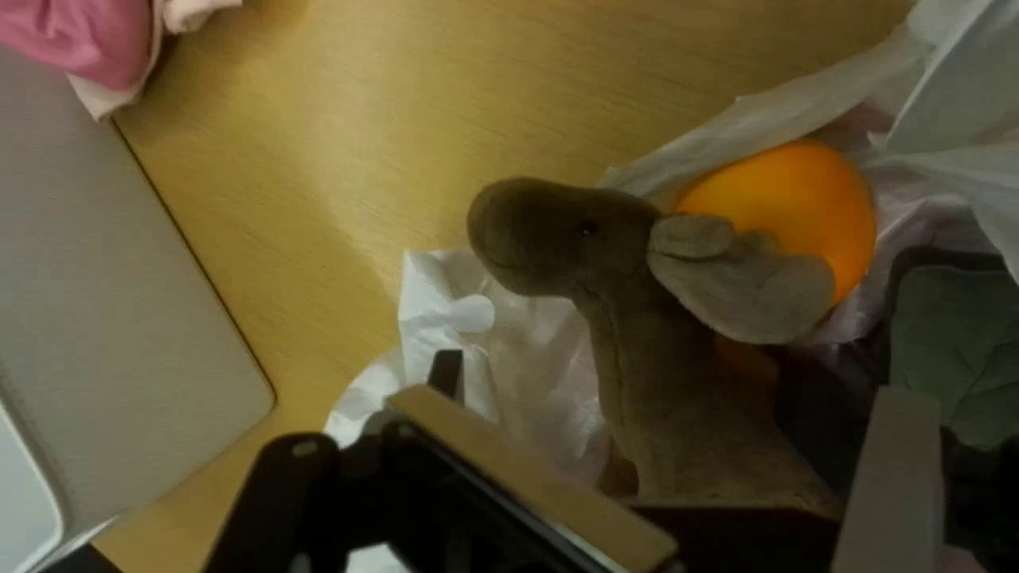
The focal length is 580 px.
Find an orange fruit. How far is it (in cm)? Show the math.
Position in the image: (790, 192)
Edge pixels: (730, 164), (872, 251)
Size in the image = √((872 - 730)² + (251 - 164)²) = 167 px
True size ≈ 6.1 cm
Distance from the camera = focal length · true size / size in the image = 580 · 6.1 / 167 = 21.2 cm
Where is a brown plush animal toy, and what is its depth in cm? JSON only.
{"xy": [585, 245], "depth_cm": 19.5}
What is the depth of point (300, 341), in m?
0.440
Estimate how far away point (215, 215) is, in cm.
44.7
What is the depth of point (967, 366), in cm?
23.1
